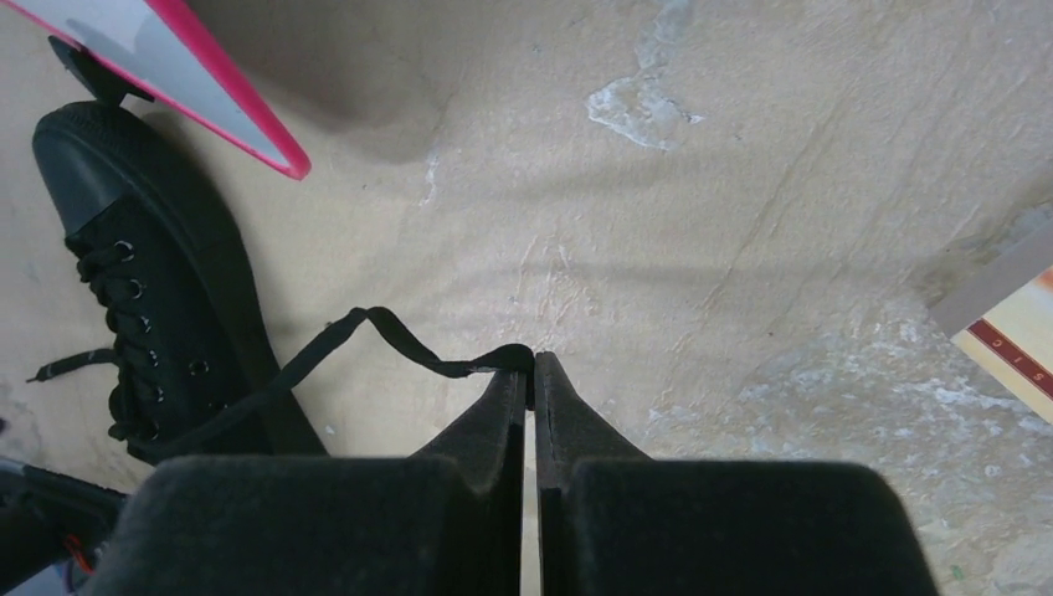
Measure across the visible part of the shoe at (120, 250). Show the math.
True size ≈ 15.6 cm
Opposite edges: (79, 103), (173, 440)
Size in the image = √((173 - 79)² + (440 - 103)²) = 350 px
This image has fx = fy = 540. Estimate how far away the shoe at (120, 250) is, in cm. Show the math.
Depth = focal length · true size / size in the image = 540 · 15.6 / 350 = 24.1 cm
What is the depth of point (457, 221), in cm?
21.4
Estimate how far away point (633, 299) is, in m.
0.196
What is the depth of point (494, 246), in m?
0.212
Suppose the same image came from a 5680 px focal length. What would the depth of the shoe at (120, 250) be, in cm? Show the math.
Depth = focal length · true size / size in the image = 5680 · 15.6 / 350 = 253.2 cm
